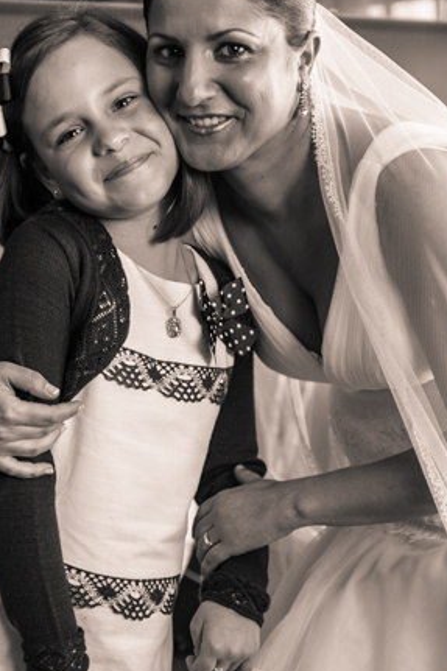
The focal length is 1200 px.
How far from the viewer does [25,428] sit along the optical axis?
1.11 m

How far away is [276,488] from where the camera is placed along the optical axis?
4.08 feet

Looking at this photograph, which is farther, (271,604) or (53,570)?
(271,604)

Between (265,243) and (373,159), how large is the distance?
212 mm

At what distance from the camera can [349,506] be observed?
1207mm

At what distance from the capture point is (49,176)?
1.24 metres

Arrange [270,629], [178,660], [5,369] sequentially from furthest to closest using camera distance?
1. [178,660]
2. [270,629]
3. [5,369]

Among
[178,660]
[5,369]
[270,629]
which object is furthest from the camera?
[178,660]

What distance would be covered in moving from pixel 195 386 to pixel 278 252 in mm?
198

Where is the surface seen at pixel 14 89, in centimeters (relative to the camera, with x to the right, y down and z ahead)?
(-21, -25, 121)

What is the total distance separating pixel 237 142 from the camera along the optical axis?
120 cm

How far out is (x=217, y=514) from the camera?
4.16ft

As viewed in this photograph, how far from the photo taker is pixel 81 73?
1.18m

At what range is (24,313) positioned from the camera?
113 centimetres

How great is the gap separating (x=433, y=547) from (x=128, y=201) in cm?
48

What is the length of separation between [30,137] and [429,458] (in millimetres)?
504

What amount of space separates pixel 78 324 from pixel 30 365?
0.07 meters

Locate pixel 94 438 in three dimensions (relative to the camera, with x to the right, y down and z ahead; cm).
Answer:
(-13, 10, 119)

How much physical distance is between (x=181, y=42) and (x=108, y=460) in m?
0.42

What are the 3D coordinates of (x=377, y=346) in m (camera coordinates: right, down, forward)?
(0.15, 0.01, 1.17)

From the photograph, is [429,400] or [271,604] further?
[271,604]

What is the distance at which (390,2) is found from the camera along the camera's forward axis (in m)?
2.19
